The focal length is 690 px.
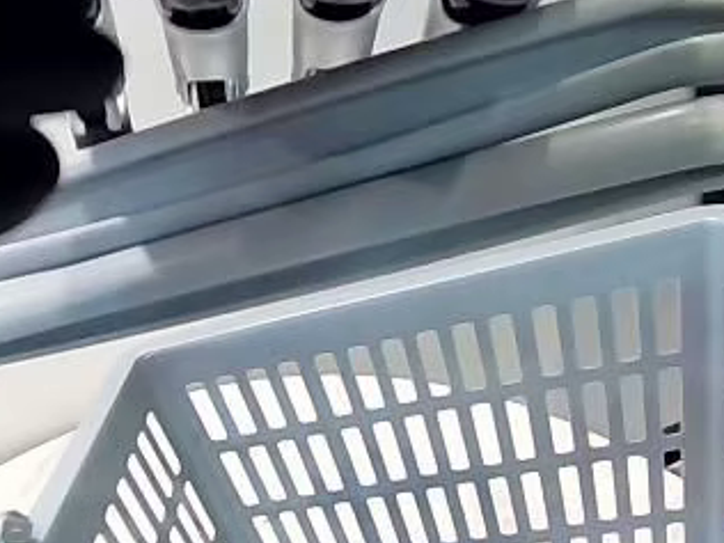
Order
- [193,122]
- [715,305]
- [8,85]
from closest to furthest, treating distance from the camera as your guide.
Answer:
1. [8,85]
2. [193,122]
3. [715,305]

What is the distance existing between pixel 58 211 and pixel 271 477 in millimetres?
275

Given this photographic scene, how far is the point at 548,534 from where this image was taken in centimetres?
35.1

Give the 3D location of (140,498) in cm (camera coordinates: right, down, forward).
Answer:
(-9.4, 9.8, 28.7)

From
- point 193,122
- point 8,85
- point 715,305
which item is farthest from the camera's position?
point 715,305

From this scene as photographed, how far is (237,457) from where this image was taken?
1.122 ft

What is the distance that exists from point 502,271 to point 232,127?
0.235 meters

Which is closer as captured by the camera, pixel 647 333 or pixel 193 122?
pixel 193 122

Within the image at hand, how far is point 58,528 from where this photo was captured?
0.742ft

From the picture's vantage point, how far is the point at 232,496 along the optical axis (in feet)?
1.120

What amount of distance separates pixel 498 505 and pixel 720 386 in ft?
0.372

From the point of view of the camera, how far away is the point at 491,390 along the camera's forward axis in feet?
1.068

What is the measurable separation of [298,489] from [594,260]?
175 mm

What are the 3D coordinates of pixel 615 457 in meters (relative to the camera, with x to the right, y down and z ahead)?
(0.107, 0.081, 0.335)

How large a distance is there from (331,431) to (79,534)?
0.129 metres

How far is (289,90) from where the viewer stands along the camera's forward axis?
0.071 metres

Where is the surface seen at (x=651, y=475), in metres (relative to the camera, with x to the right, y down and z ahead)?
(0.124, 0.090, 0.342)

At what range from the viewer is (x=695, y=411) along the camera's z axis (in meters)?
0.328

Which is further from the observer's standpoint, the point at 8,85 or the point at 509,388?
the point at 509,388

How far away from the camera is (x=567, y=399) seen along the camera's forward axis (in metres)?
0.333

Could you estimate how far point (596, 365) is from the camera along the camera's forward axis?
323mm

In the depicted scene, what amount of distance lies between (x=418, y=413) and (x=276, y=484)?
80mm
